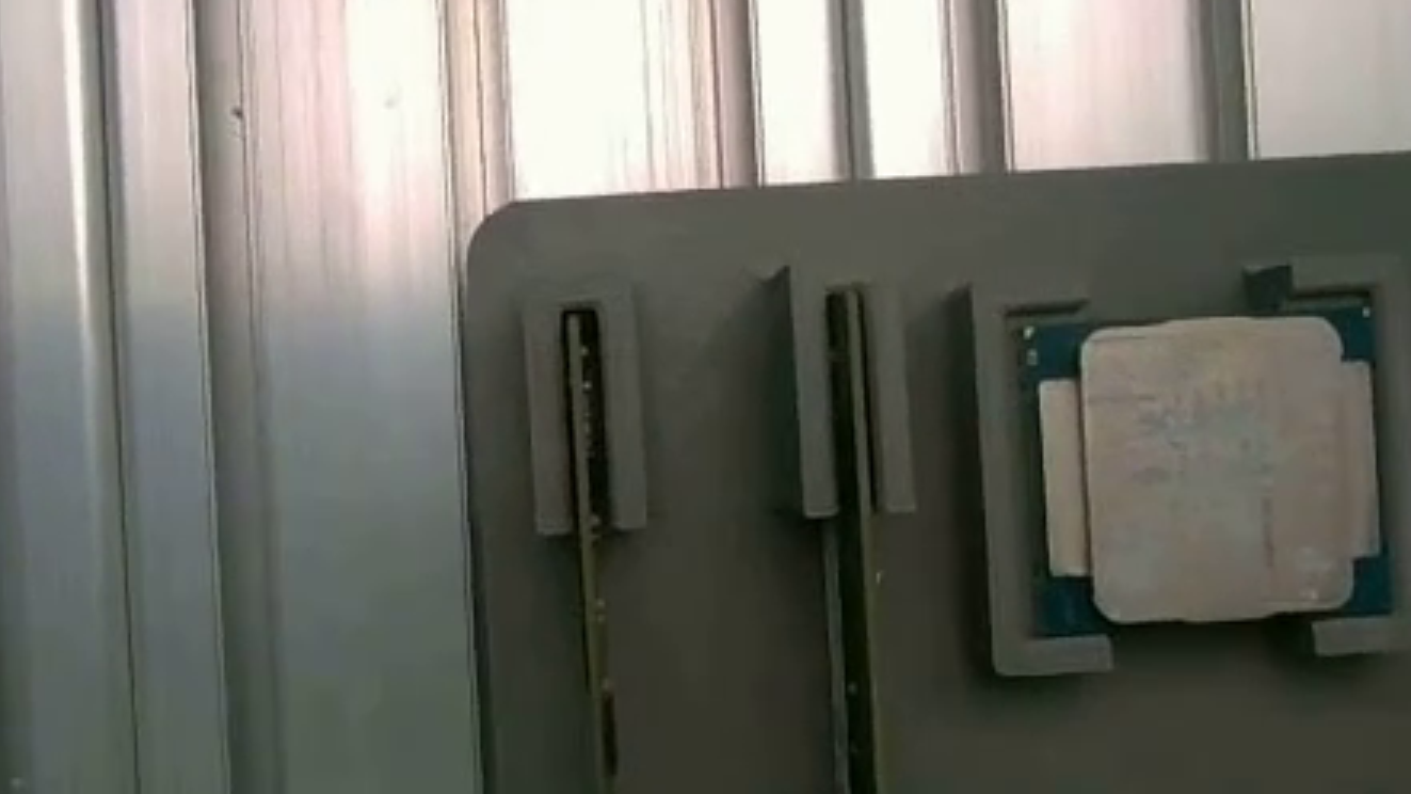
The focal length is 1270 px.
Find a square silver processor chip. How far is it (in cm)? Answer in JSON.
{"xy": [1217, 421], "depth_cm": 18.0}
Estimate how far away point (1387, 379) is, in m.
0.182
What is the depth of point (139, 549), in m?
0.199
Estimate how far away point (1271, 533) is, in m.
0.180
